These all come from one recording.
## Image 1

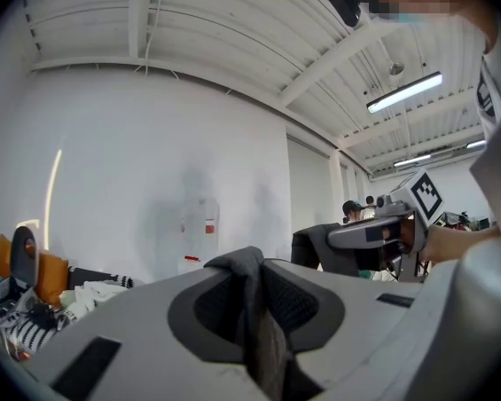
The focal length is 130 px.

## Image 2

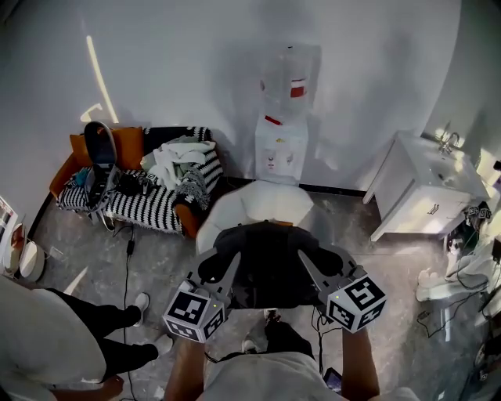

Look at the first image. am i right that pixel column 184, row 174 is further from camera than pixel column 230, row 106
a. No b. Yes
a
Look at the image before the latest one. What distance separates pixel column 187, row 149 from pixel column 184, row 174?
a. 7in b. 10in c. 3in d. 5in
b
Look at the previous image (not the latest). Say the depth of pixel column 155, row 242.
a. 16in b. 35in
b
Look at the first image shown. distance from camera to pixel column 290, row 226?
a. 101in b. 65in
b
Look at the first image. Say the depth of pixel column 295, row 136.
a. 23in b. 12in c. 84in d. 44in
c
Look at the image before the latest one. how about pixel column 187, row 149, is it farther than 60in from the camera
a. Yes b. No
b
